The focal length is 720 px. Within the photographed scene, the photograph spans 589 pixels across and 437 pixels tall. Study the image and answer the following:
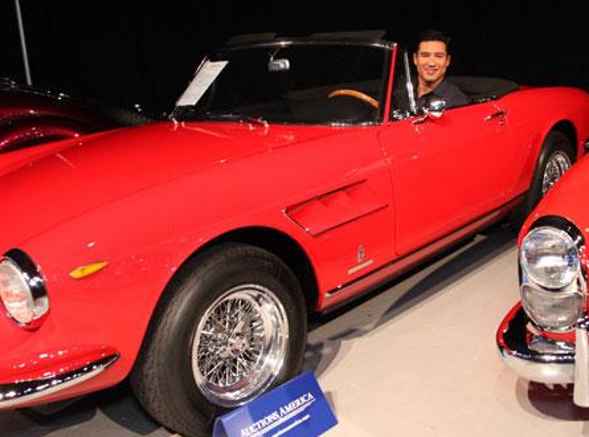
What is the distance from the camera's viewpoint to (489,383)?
2662mm

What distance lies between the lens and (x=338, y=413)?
2.53 meters

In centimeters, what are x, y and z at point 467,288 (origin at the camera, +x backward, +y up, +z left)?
(-351, -34, -84)

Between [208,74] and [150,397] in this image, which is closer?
[150,397]

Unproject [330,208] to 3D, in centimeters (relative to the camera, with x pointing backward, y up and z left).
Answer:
(-261, 4, -13)

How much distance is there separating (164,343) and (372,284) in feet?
3.38

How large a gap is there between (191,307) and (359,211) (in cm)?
81

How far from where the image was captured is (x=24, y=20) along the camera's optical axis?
8959 millimetres

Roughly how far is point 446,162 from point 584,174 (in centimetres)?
75

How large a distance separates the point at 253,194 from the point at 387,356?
0.96 metres

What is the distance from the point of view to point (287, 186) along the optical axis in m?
2.50

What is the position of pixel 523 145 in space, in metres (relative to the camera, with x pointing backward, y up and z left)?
(-3.65, 0.37, -1.14)

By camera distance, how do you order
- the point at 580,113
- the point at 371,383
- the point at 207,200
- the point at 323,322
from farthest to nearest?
the point at 580,113
the point at 323,322
the point at 371,383
the point at 207,200

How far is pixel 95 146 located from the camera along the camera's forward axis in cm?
299

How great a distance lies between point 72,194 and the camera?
238 centimetres

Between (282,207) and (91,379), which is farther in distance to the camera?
(282,207)

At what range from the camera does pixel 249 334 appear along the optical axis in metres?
2.48

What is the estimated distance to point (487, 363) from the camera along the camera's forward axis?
280 cm

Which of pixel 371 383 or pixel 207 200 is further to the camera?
pixel 371 383

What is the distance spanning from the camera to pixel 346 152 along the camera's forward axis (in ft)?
8.90

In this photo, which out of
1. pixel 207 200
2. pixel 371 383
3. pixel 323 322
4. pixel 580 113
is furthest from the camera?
pixel 580 113

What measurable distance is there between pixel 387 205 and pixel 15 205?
1367mm

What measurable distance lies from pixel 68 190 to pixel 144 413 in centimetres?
84
